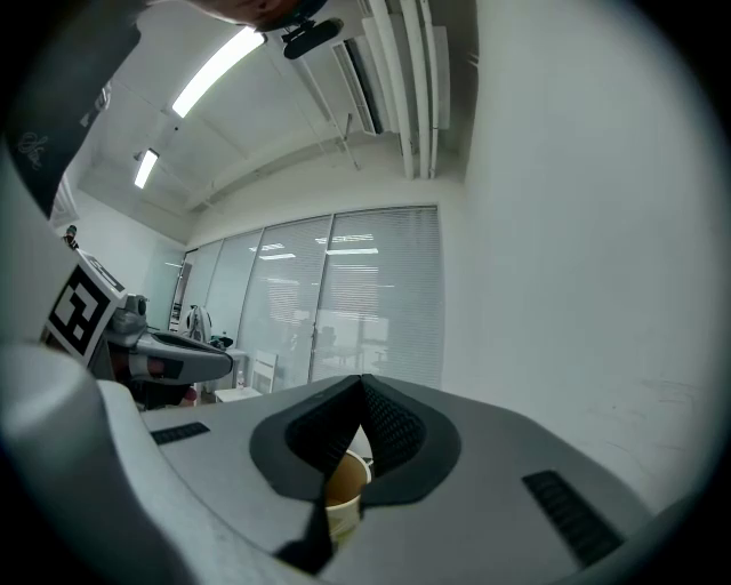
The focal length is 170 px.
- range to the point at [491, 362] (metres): 0.80
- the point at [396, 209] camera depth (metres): 1.59
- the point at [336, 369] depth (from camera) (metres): 1.35
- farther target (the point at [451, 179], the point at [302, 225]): point at [302, 225]
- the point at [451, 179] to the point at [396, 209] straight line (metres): 0.67
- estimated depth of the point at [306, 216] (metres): 1.88
